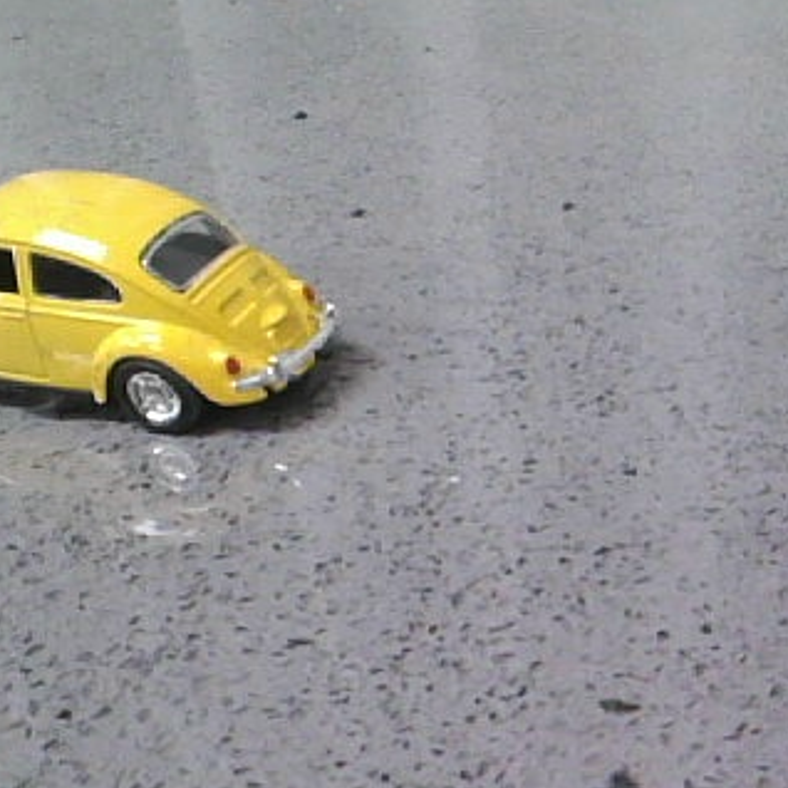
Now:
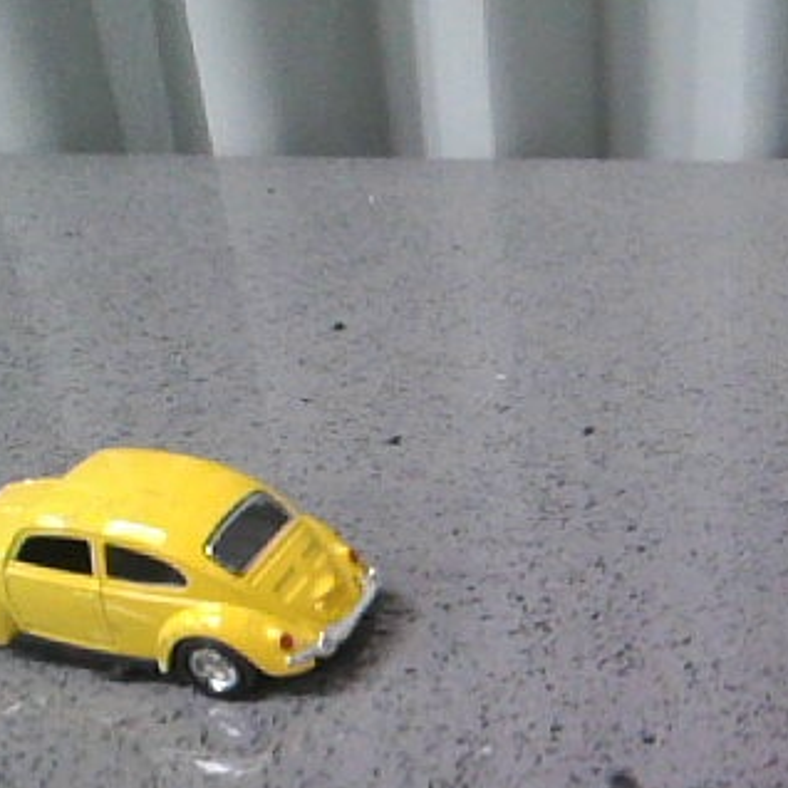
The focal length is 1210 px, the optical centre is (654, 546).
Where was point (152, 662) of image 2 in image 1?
[87, 393]
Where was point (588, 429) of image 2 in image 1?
[568, 205]
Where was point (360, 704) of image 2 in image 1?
[316, 440]
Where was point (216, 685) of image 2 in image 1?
[158, 417]
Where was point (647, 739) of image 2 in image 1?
[629, 471]
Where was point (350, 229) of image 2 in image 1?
[316, 34]
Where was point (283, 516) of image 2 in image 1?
[229, 242]
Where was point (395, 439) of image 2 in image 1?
[358, 212]
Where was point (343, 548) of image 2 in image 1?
[296, 285]
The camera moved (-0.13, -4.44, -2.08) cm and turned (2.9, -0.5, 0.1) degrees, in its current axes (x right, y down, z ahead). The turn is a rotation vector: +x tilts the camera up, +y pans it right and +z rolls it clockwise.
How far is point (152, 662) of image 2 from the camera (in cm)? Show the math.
Same point in image 1: (87, 393)
Lens distortion: small
Without the rotation = (87, 393) rotated by (-2.9, 0.5, -0.1) degrees = (102, 456)
Shift in y = 456 − 662 = -206 px
Pixels from centre = 456 − 546 = -90 px
Depth = (focal length × move down − pixels from centre × move ahead) / shift = (1210 × (-4.44) − (-90) × (-2.08)) / (-206) = (-5372.4 − 187.2) / (-206) = -5559.6 / (-206) = 27.0 cm
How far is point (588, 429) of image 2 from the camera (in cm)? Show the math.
Same point in image 1: (568, 205)
Lens distortion: small
Without the rotation = (568, 205) rotated by (-2.9, 0.5, -0.1) degrees = (579, 271)
Shift in y = 271 − 429 = -158 px
Pixels from centre = 271 − 546 = -275 px
Depth = (focal length × move down − pixels from centre × move ahead) / shift = (1210 × (-4.44) − (-275) × (-2.08)) / (-158) = (-5372.4 − 572) / (-158) = -5944.4 / (-158) = 37.6 cm
